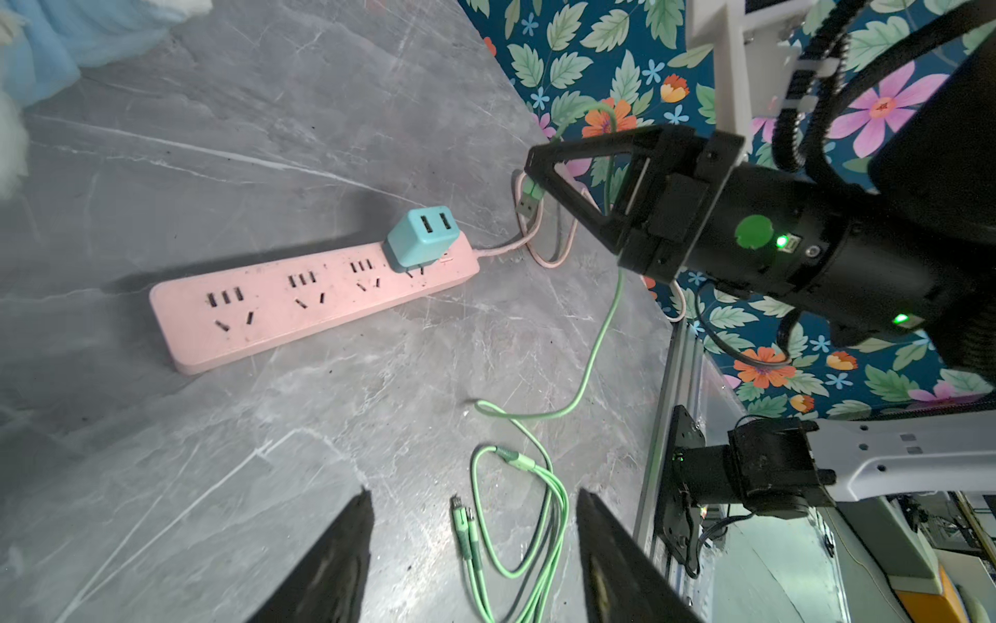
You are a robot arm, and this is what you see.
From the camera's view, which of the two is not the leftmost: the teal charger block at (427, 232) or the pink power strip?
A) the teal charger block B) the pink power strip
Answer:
A
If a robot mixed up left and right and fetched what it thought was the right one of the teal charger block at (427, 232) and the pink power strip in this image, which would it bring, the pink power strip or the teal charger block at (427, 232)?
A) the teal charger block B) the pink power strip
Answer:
B
